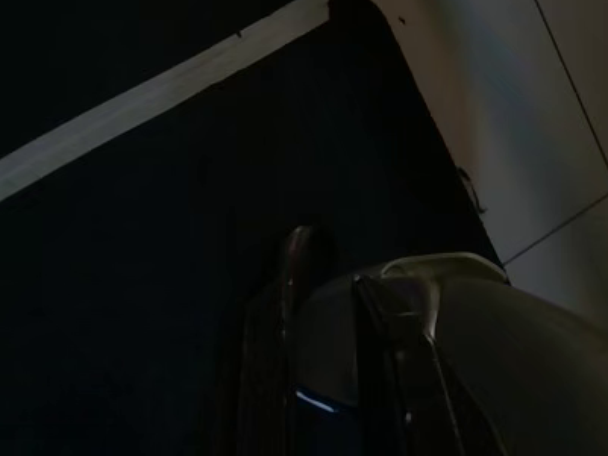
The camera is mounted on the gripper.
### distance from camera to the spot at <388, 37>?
I'd estimate 66.9cm.

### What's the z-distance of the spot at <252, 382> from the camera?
7.7cm.

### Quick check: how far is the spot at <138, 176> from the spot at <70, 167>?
That's roughly 6.9cm.

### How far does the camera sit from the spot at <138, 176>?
Estimated at 61.7cm.

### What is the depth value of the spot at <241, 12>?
63.3cm from the camera.

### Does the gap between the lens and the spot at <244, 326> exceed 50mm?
Yes.

